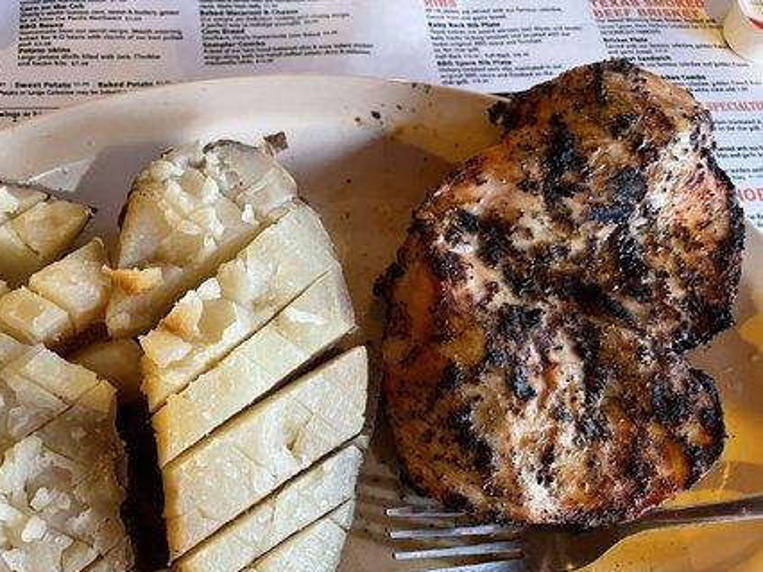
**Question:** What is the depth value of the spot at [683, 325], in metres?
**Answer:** Its depth is about 0.49 metres.

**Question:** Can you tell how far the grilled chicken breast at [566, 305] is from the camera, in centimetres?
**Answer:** Looks like 49 centimetres.

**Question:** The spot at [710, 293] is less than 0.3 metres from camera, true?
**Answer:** no

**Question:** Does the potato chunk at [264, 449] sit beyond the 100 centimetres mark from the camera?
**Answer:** no

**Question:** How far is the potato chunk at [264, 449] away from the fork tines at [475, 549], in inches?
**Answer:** About 3 inches, straight-line.

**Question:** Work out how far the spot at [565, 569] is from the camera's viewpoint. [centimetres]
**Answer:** Looks like 49 centimetres.

